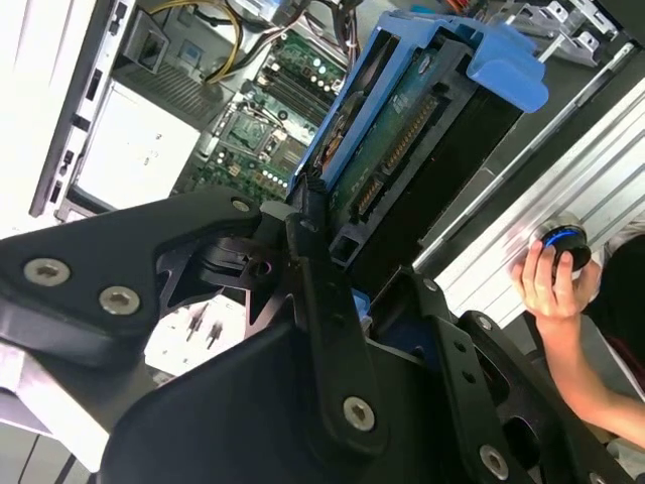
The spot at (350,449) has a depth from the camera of 5.8 cm.
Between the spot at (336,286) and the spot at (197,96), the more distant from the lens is the spot at (197,96).
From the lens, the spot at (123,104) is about 32.7 cm away.
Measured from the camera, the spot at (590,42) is 29.7 cm away.
